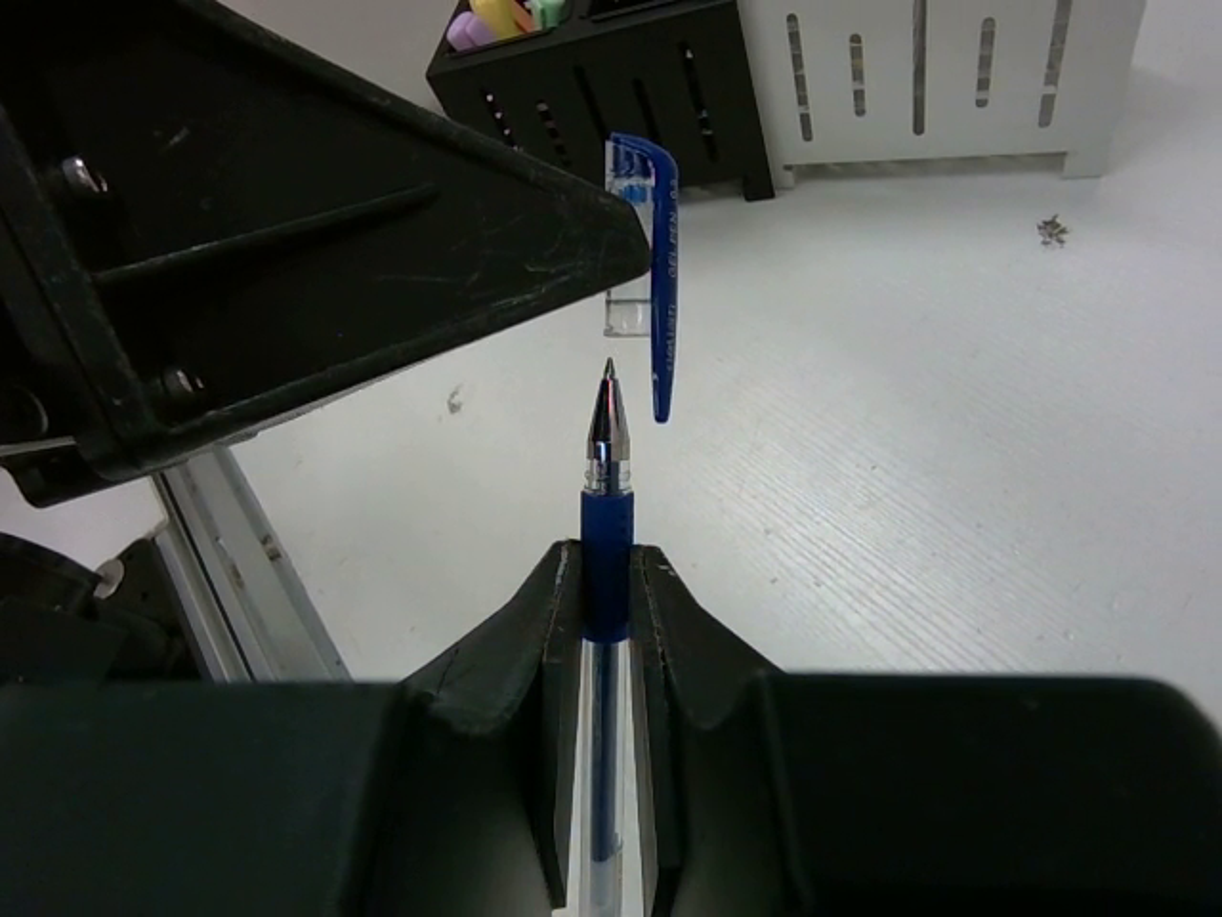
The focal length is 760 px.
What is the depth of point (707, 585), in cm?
36.1
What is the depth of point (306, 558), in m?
0.454
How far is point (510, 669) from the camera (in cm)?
8.4
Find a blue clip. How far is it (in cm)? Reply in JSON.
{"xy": [665, 287], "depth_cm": 12.9}
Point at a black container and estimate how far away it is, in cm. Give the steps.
Position in the image: (592, 77)
Opposite edges: (438, 100), (755, 100)
Size in pixels = 755 - 438 = 317 px
Real size ~ 18.9 cm
Depth = focal length * real size / size in pixels = 760 * 18.9 / 317 = 45.3 cm
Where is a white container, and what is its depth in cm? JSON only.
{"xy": [955, 77], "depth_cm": 38.2}
